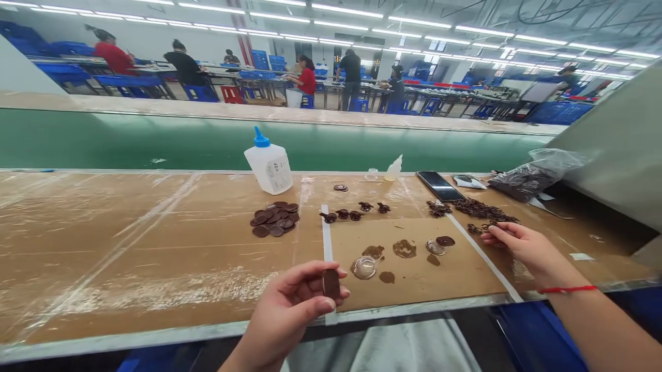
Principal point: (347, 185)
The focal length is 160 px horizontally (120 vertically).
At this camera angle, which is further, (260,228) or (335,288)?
(260,228)

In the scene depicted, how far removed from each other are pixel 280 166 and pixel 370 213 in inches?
9.99

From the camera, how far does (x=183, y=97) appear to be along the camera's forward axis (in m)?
3.35

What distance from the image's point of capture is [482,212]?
1.387 ft

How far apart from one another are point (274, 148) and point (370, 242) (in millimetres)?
318

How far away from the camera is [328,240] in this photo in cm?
32.3

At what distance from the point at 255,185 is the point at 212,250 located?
22.6 centimetres

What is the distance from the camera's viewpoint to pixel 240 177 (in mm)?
473

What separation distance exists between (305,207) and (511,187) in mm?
610

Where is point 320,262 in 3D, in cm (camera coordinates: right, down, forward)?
(-3.1, 11.6, 18.6)

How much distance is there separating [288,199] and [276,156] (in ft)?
0.47

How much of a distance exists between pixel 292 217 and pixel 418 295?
286 mm

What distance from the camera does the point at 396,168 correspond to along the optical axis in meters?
0.47

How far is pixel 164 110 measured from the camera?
894 mm

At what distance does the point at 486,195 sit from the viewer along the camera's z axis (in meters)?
0.50

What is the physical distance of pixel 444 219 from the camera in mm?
393

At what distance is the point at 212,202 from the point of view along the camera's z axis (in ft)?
1.26

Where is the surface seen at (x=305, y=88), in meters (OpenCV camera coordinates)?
(-0.834, -2.503, 3.184)

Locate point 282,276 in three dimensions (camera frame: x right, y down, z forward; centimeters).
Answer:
(-7.3, 13.5, 18.2)
